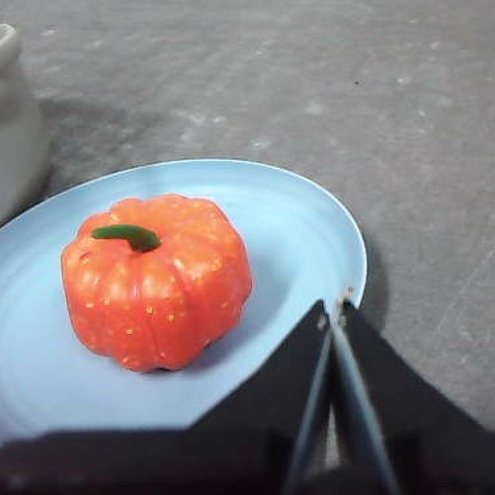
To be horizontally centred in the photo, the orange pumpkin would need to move right.
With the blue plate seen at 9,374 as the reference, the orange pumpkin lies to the right in the picture.
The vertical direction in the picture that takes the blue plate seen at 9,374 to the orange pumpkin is up.
